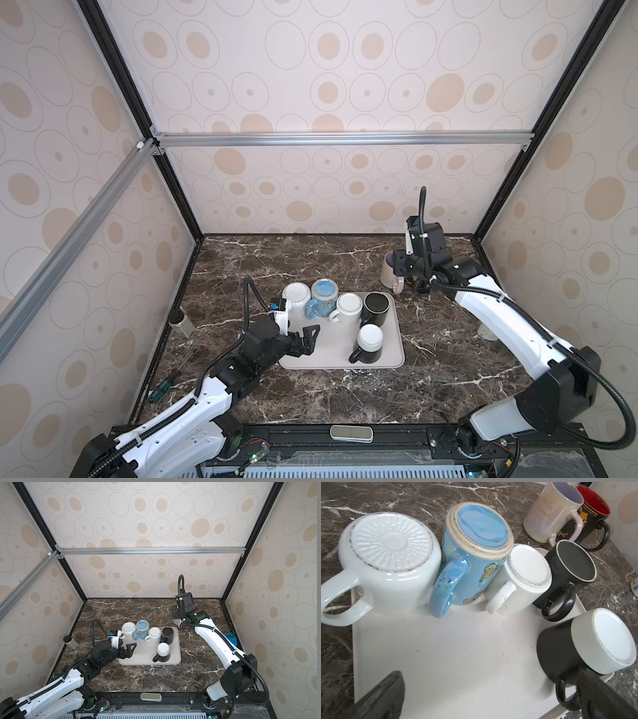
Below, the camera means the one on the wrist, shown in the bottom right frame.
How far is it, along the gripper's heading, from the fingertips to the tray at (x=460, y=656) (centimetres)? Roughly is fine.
approx. 10 cm
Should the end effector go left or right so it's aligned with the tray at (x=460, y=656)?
left
